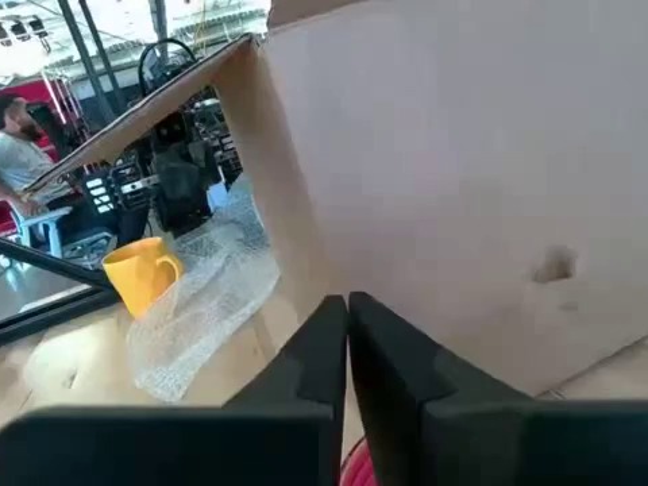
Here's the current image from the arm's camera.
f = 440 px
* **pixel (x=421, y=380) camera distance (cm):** 6.5
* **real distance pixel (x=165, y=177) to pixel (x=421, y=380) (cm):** 53.5
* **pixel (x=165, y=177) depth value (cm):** 54.4
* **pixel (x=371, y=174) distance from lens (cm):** 21.1
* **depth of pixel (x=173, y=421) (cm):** 3.3
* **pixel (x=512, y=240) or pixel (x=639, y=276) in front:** pixel (x=512, y=240)
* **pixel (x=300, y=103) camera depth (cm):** 19.0
